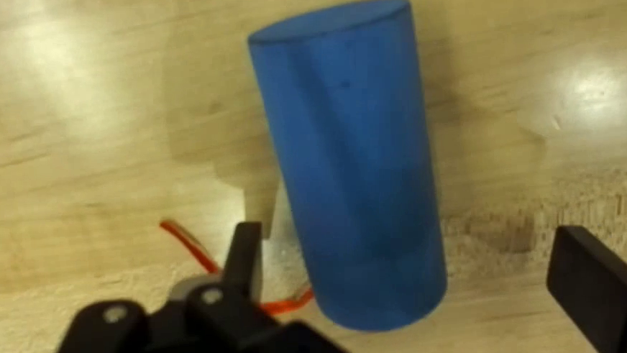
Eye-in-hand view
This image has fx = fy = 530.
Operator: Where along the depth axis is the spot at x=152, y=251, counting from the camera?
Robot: 17.5 centimetres.
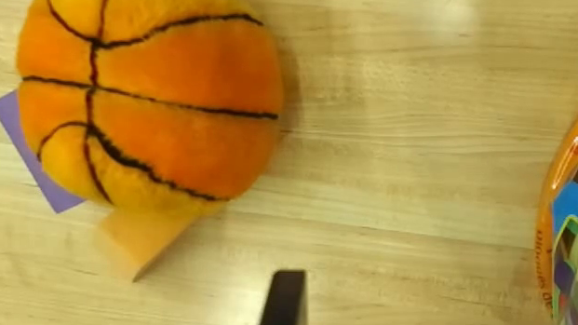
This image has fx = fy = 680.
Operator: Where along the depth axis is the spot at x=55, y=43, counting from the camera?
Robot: 34.4 centimetres.
